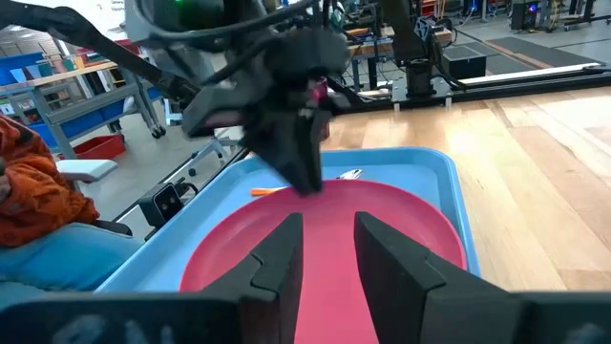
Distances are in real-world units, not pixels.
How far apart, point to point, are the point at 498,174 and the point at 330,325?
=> ~30.1 cm.
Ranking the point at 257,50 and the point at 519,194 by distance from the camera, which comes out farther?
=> The point at 519,194.
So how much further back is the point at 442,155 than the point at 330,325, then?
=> ~17.4 cm.
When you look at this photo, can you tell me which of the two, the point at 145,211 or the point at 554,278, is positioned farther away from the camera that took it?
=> The point at 145,211.
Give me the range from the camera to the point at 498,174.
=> ~39.3 cm.
